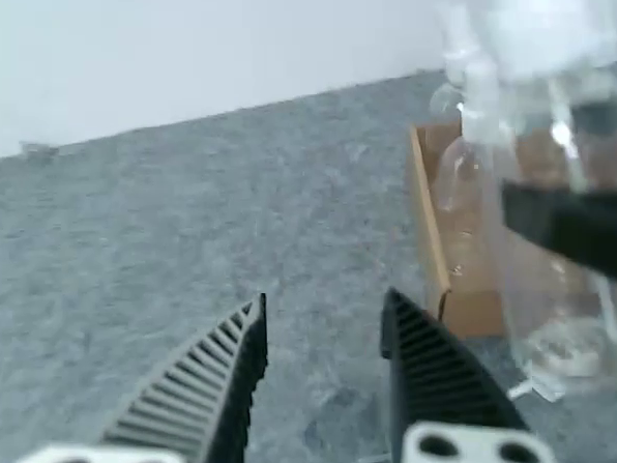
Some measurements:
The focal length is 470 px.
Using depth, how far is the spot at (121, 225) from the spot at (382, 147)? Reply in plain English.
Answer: My estimate is 214mm.
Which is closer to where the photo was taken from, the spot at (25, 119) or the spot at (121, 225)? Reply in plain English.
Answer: The spot at (121, 225) sits closer.
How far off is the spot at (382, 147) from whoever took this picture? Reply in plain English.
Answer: 382mm.
